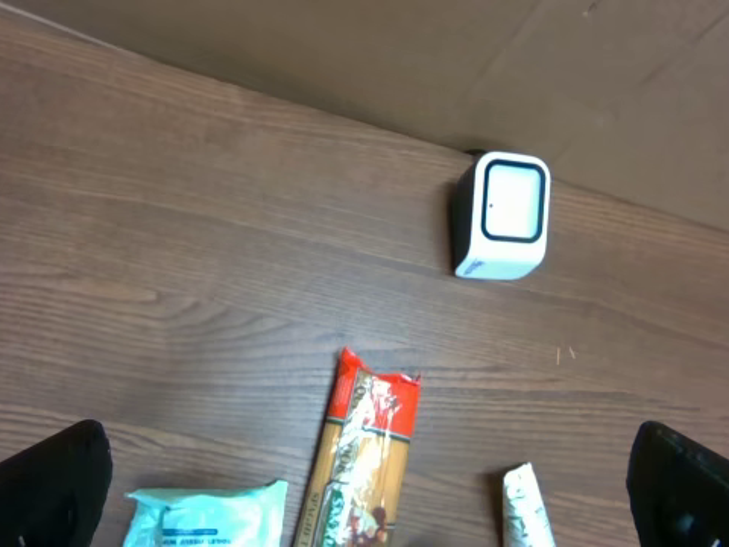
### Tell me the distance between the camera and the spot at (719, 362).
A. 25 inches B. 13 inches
A. 25 inches

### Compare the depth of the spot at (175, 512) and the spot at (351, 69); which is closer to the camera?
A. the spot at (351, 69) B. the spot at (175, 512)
B. the spot at (175, 512)

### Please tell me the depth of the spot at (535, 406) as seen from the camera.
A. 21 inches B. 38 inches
A. 21 inches

